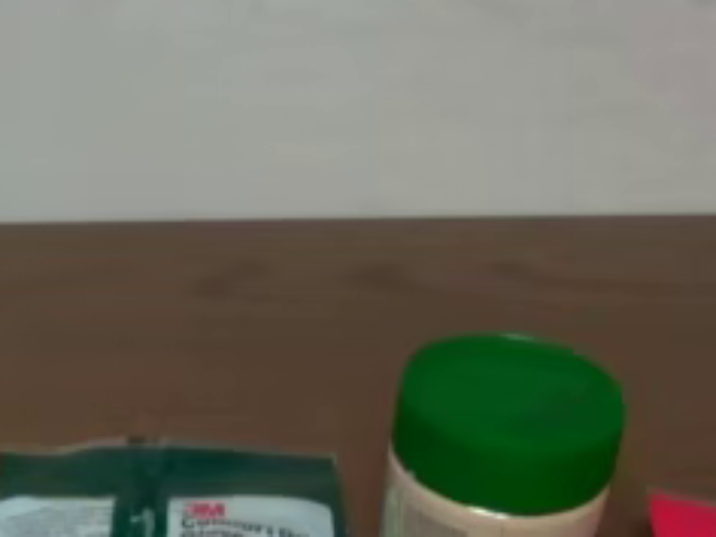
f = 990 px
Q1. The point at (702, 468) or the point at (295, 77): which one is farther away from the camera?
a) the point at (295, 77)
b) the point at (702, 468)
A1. a

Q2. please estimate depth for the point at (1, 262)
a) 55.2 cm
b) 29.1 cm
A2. a

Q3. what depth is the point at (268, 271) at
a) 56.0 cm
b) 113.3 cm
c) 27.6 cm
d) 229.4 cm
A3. a

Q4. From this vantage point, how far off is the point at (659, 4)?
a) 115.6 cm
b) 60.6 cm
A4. b

